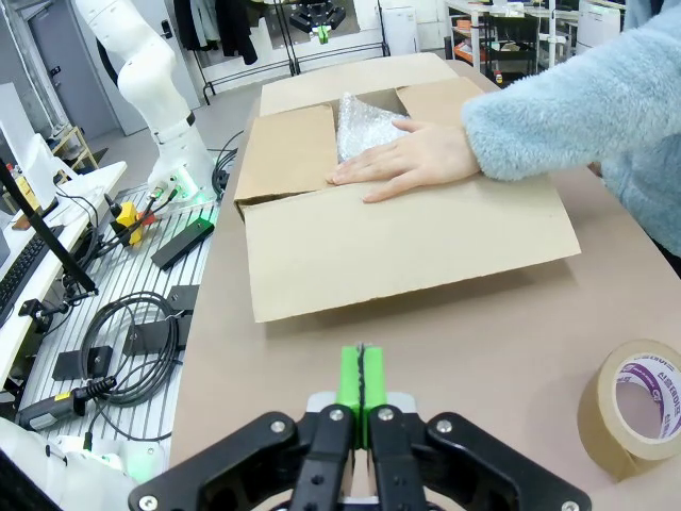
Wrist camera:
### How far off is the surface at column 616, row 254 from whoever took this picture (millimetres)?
380 millimetres

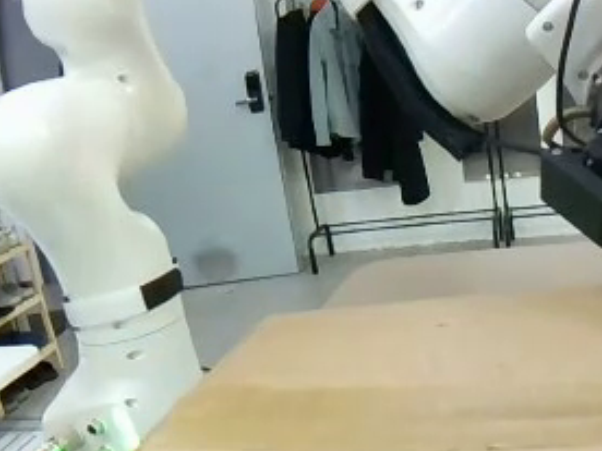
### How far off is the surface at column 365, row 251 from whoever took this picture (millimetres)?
4341 millimetres

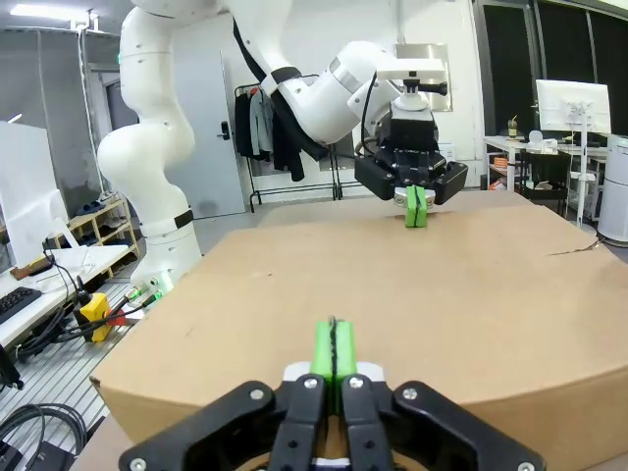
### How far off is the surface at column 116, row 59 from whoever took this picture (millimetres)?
3201 millimetres

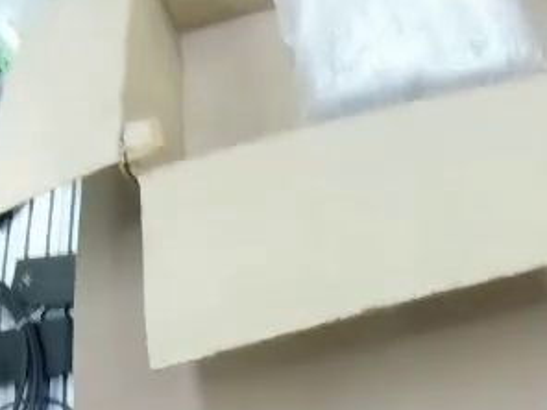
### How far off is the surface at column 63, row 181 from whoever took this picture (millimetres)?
413 millimetres

